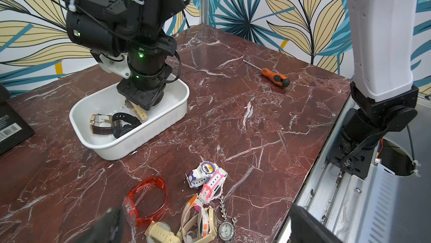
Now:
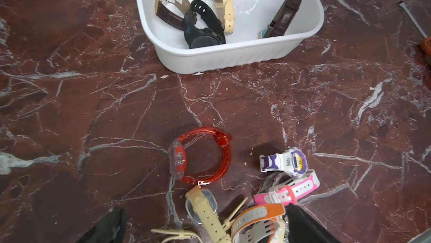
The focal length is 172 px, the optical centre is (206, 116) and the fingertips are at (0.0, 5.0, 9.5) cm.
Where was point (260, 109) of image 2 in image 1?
[182, 152]
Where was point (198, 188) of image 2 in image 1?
[153, 223]
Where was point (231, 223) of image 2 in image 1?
[181, 231]
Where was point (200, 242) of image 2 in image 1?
out of view
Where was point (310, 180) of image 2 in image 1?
[217, 173]
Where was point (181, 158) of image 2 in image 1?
[130, 206]
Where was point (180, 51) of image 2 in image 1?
[110, 143]
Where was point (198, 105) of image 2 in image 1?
[139, 171]
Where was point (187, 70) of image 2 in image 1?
[122, 153]
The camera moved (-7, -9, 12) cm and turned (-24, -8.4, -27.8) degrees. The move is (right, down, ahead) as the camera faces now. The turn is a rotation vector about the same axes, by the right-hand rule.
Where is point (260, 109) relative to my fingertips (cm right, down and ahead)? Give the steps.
Match in image 1: (182, 152)
Lens distortion: small
With the camera's turn undone = (182, 152) rotated by (24, 8.4, 27.8) degrees = (210, 72)
Shift in x = 210 - 260 = -50 px
Pixels from centre = 210 - 206 = 4 px
Depth = (focal length × move right - pixels from centre × move ahead) / shift = (172 × (-7) - 4 × 12) / (-50) = (-1204 - 48) / (-50) = -1252 / (-50) = 25.0 cm
Right of the camera = (x - centre x) × depth / focal length = (260 - 206) × 25.0 / 172 = 7.8 cm
Down from the camera = (y - centre y) × depth / focal length = (109 - 116) × 25.0 / 172 = -1.0 cm
Offset = (right, down, depth) - fingertips = (7.8, -1.0, 25.0) - (0.0, 5.0, 9.5) = (7.8, -6.0, 15.5) cm
Between the fingers? no
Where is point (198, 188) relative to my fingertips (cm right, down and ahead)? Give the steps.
Match in image 1: (153, 223)
Lens distortion: small
With the camera's turn undone = (153, 223) rotated by (24, 8.4, 27.8) degrees = (163, 115)
Shift in y = 115 - 188 = -73 px
Pixels from centre = 115 - 116 = -1 px
Depth = (focal length × move down - pixels from centre × move ahead) / shift = (172 × (-9) - (-1) × 12) / (-73) = (-1548 - (-12)) / (-73) = -1536 / (-73) = 21.0 cm
Right of the camera ≈ -0.9 cm
Down from the camera ≈ 8.3 cm
Offset = (right, down, depth) - fingertips = (-0.9, 8.3, 21.0) - (0.0, 5.0, 9.5) = (-0.9, 3.3, 11.5) cm
Between the fingers? no
